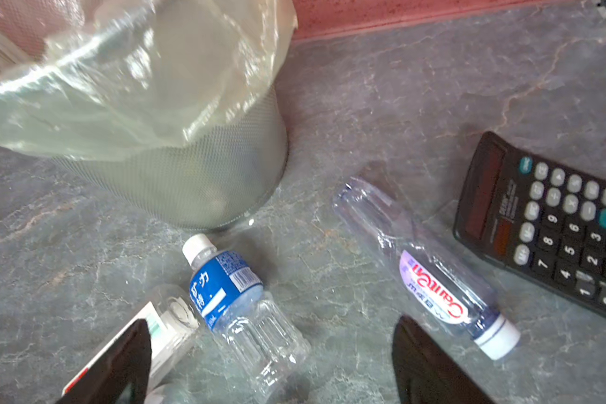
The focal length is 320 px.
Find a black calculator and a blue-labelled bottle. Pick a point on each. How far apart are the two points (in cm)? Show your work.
Black calculator: pixel (548, 225), depth ~ 29.2 cm
Blue-labelled bottle: pixel (236, 297), depth ~ 29.6 cm
Offset across the image ~ 29.6 cm
Depth offset = 29.6 - 29.2 = 0.4 cm
Straight-line distance = sqrt(offset across the image**2 + depth offset**2) = sqrt(29.6**2 + 0.4**2) = 29.6 cm
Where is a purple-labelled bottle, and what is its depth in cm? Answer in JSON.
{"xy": [426, 273], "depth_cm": 27.4}
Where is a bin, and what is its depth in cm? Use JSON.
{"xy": [164, 175], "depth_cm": 26.1}
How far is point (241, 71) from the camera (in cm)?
18.5
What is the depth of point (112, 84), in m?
0.16
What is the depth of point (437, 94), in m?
0.41
